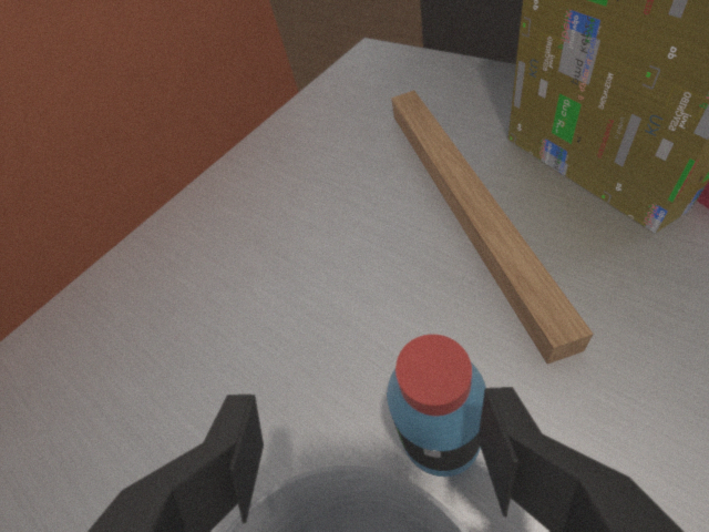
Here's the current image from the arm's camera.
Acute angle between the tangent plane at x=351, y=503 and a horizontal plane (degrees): 82
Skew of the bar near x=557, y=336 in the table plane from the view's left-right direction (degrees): 74
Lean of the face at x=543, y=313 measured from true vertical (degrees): 90
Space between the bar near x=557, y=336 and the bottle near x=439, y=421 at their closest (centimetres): 5
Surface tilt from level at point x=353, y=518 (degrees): 0
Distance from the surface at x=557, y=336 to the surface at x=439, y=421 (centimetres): 11
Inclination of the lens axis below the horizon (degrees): 52
